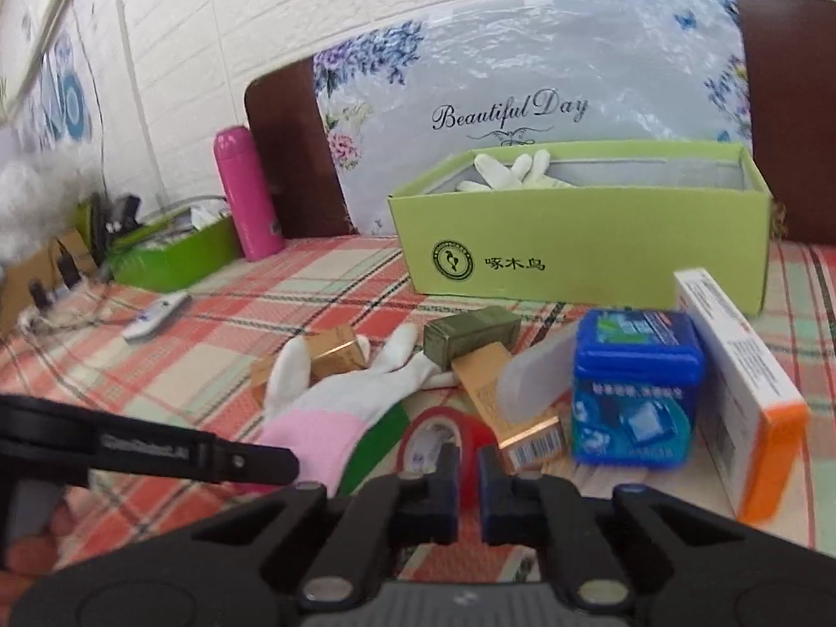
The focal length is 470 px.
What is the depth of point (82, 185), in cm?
95.6
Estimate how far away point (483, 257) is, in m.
0.348
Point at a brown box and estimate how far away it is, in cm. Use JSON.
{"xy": [531, 442], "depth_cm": 19.9}
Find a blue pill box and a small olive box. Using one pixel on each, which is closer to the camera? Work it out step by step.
Blue pill box: at (640, 362), depth ≈ 17.4 cm
Small olive box: at (451, 337), depth ≈ 27.0 cm
Comparison: 17.4 < 27.0
Closer to the camera: blue pill box
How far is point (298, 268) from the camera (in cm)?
52.4
